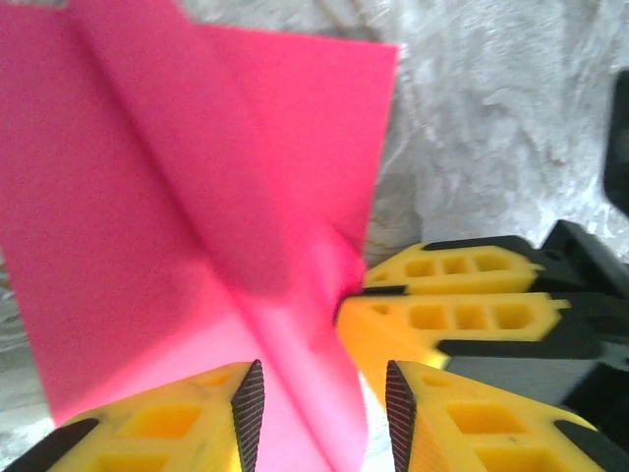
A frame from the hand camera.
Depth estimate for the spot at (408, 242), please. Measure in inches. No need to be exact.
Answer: Approximately 6 in.
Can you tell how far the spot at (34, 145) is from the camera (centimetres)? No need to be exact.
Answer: 7 cm from the camera.
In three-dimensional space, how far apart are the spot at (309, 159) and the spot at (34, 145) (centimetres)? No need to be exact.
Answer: They're about 6 cm apart.
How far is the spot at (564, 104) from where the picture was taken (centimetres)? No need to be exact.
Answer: I'd estimate 21 cm.
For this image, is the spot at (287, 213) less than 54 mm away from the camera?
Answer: No.
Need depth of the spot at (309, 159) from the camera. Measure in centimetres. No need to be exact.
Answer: Roughly 10 cm.
